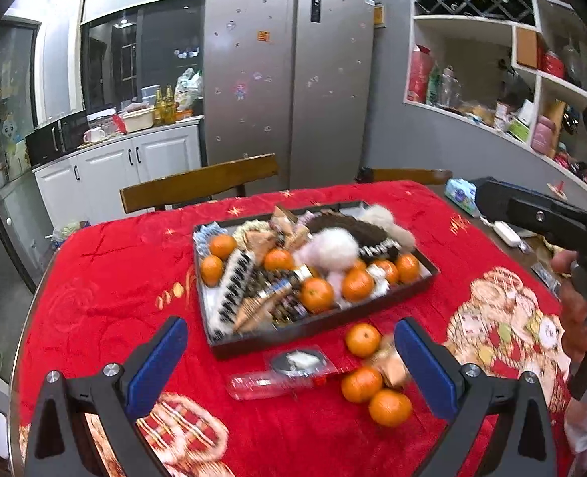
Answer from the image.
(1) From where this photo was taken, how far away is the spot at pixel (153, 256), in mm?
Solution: 372 mm
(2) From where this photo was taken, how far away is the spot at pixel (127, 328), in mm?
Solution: 254 mm
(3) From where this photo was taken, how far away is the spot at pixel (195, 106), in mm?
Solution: 1446 mm
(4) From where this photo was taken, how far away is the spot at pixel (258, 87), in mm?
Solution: 1041 mm
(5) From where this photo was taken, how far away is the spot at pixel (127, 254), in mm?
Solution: 370 mm
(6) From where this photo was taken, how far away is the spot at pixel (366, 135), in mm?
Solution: 1433 mm
